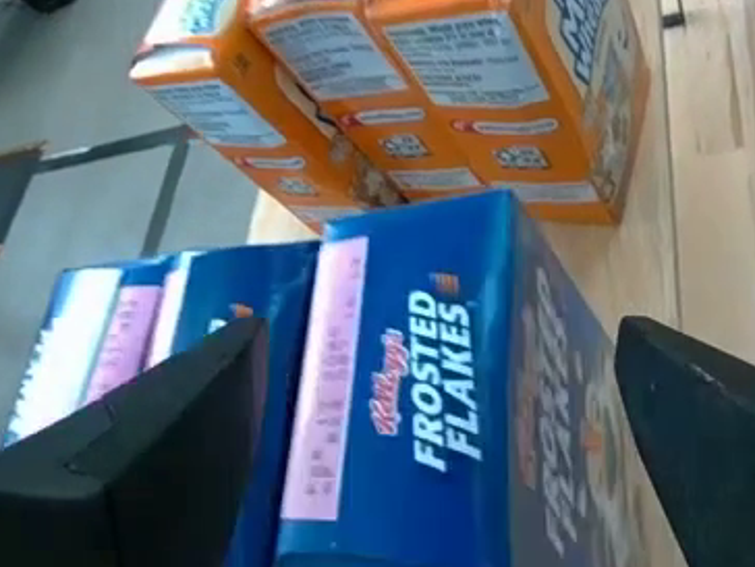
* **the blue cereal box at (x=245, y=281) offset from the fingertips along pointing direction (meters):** 0.034
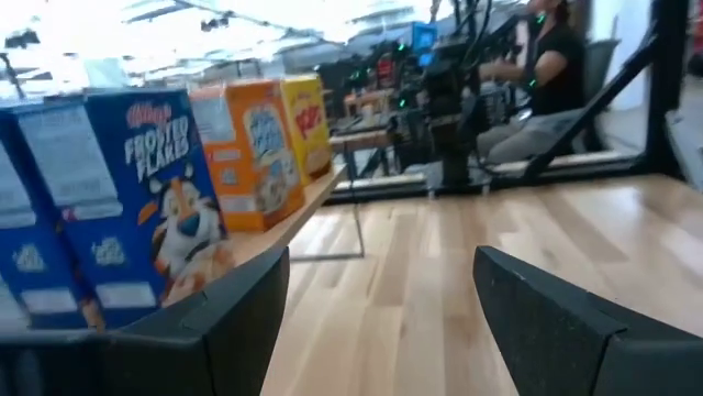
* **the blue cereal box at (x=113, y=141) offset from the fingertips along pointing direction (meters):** 0.063
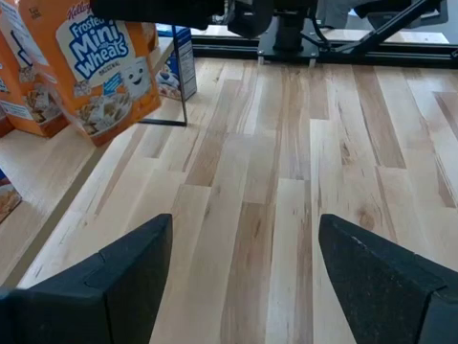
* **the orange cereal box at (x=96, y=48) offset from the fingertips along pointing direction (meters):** 0.133
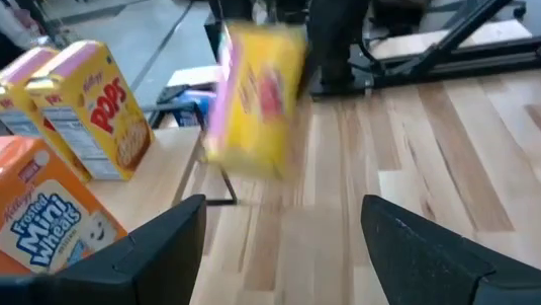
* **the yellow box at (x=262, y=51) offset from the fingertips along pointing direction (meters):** 0.069
